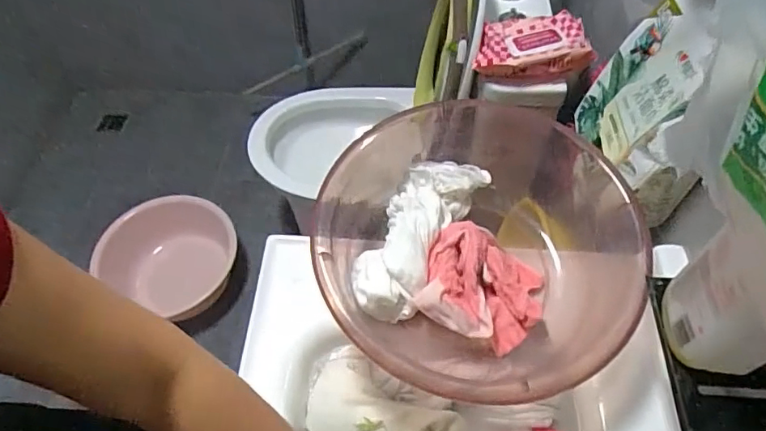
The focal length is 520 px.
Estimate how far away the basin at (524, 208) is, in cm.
59.6
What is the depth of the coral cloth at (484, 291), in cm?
58.6
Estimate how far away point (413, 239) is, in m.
0.588
